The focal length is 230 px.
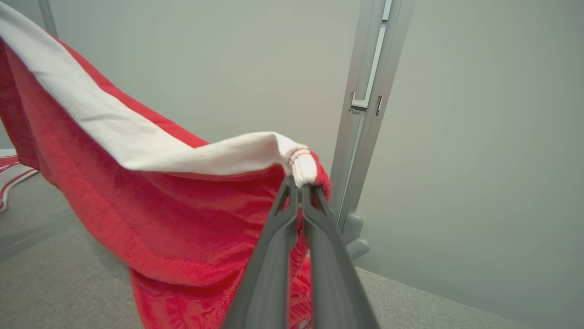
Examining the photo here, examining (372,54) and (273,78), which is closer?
(372,54)

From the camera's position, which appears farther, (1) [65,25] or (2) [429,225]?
(1) [65,25]

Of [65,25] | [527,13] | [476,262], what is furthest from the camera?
[65,25]

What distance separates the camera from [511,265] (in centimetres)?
33.8

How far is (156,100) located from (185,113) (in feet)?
0.309

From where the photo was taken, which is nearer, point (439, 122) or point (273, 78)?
point (439, 122)

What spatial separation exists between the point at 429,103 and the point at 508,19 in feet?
0.423

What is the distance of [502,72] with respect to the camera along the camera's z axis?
0.908 feet

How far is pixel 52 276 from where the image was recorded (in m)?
0.186

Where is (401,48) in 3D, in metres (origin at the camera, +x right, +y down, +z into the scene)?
(0.159, -0.167, 0.320)

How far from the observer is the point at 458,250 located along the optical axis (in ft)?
1.192

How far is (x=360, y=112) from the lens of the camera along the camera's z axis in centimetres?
36.3

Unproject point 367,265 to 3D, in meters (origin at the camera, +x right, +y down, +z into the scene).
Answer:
(0.151, 0.201, 0.440)

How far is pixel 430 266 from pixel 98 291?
470 mm

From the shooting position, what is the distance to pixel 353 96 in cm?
36.1

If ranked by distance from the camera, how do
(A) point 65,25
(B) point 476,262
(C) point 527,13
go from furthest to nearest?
(A) point 65,25
(B) point 476,262
(C) point 527,13

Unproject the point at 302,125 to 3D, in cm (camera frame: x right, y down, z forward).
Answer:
(2.1, -6.9, 40.8)

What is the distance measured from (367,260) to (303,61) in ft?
1.269

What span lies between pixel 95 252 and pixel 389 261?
0.441m

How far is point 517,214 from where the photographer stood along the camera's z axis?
1.029 feet

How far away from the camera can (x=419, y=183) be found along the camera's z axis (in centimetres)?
35.7

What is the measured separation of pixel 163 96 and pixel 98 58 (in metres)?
0.239

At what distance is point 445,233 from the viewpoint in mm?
364
